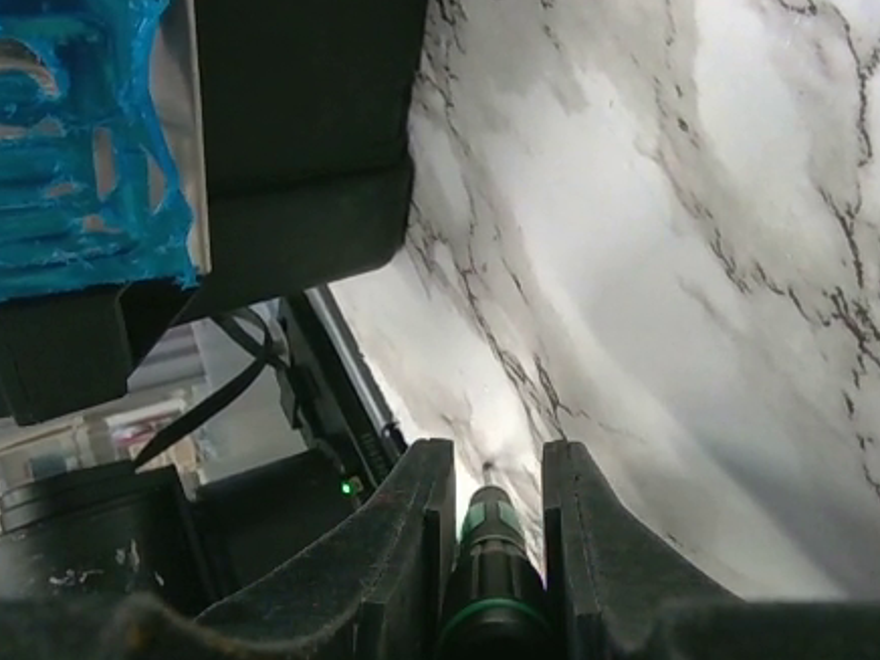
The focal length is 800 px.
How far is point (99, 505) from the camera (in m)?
0.260
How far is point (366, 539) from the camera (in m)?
0.093
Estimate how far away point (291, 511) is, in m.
0.304
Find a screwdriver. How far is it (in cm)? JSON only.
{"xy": [491, 638], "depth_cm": 9.1}
